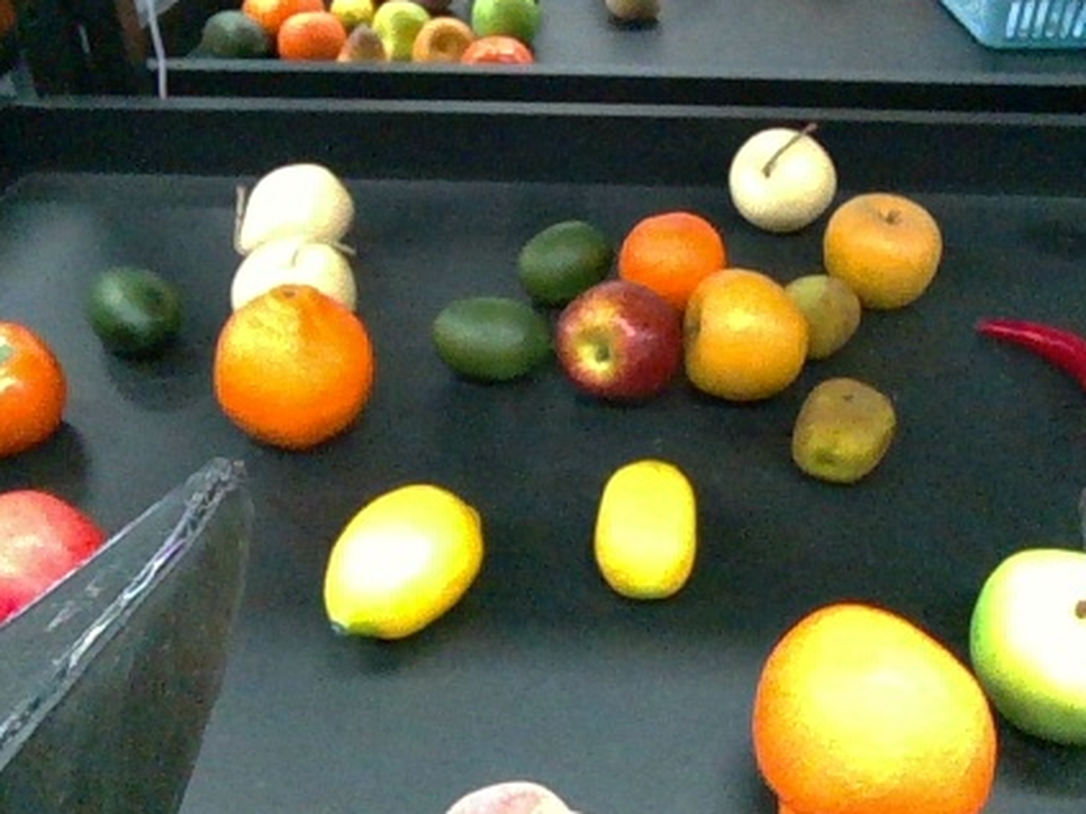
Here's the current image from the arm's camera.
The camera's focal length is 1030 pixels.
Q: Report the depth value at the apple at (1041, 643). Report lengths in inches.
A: About 19.3 in
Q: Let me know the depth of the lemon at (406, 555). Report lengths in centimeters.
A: About 54.7 cm
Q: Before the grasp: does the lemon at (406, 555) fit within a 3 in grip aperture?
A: No
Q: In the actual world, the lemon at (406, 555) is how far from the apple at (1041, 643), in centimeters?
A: About 32.1 cm
